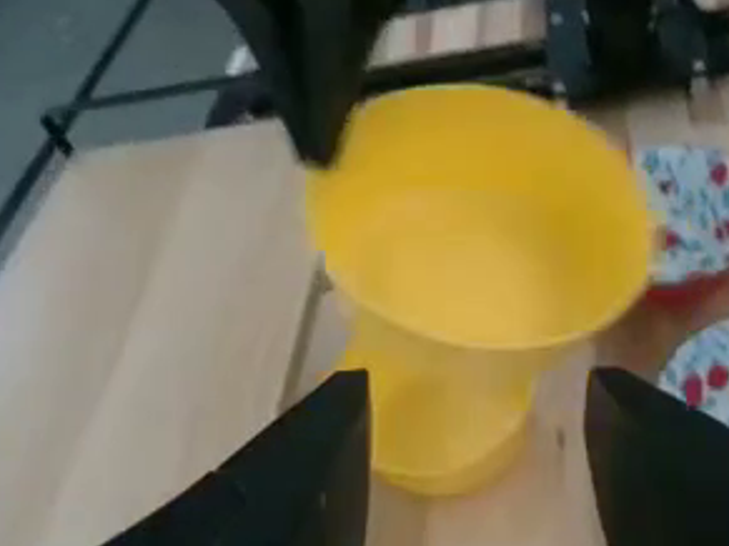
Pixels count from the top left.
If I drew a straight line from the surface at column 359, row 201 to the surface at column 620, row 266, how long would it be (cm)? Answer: 9.4 centimeters
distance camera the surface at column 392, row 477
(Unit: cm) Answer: 44.1 centimeters
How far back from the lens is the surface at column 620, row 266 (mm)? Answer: 259 millimeters
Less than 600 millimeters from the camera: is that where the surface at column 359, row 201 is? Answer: yes
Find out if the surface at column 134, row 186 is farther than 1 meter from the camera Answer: no
